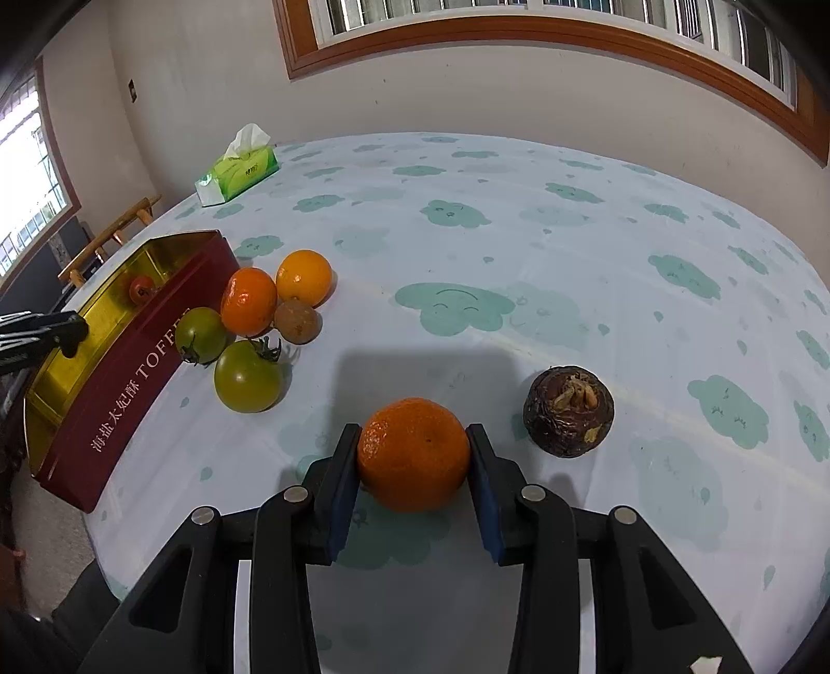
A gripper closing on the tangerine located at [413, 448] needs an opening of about 0.04 m.
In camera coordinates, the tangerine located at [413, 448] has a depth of 0.09 m.
